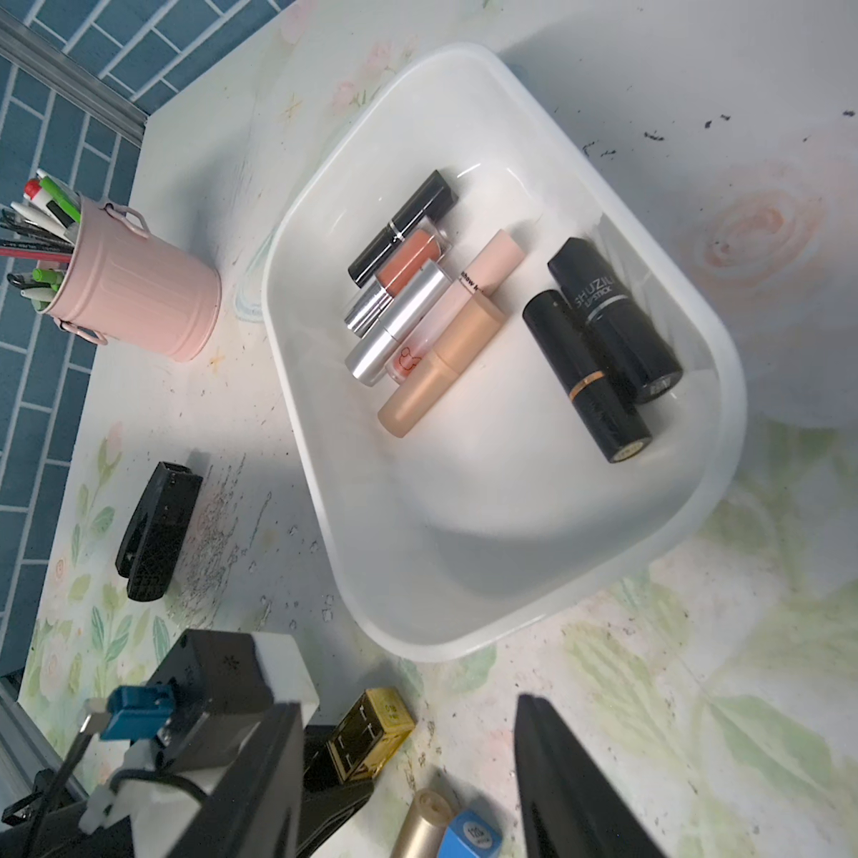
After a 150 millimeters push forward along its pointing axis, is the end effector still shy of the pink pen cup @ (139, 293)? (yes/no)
Yes.
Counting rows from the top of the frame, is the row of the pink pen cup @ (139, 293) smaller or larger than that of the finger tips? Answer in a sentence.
The row number is smaller for the pink pen cup @ (139, 293).
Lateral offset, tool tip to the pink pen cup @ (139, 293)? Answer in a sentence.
The side offset from the fingertips to the pink pen cup @ (139, 293) works out to 212 millimeters to the left.
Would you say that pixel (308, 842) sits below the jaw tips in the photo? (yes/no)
Yes.
